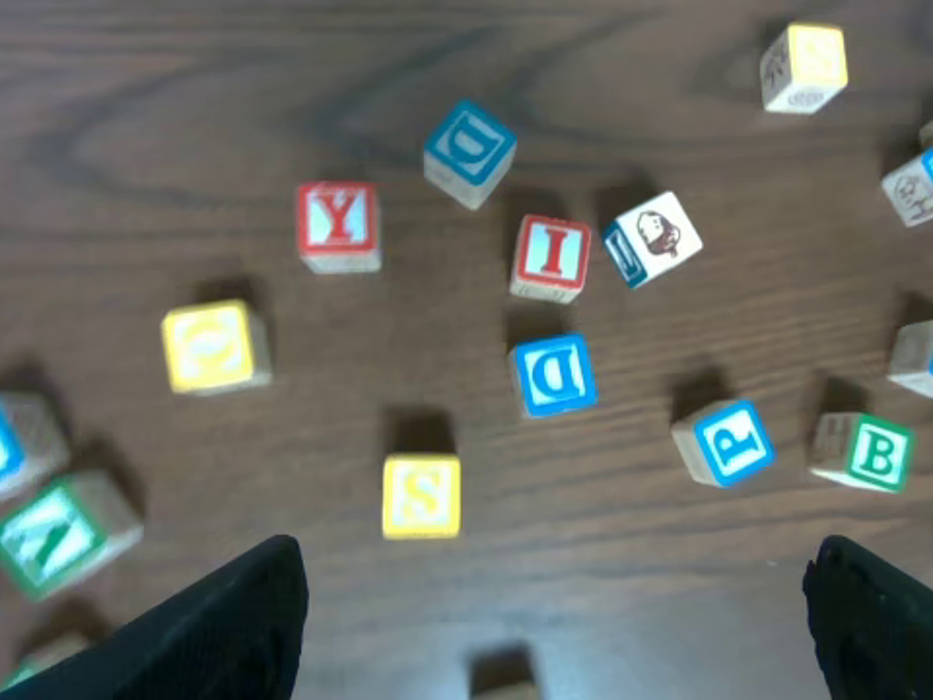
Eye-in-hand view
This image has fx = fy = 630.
If one arm comes in from the left edge of the photo and another from the right, which arm is farther from the wooden block located at (212,331), left or right?

right

Loading items starting from the right side of the image, is the cube located at (654,242) loaded after or before the wooden block located at (212,331)?

before

Would someone who claims the cube located at (654,242) lies right of the image centre be mistaken?

no

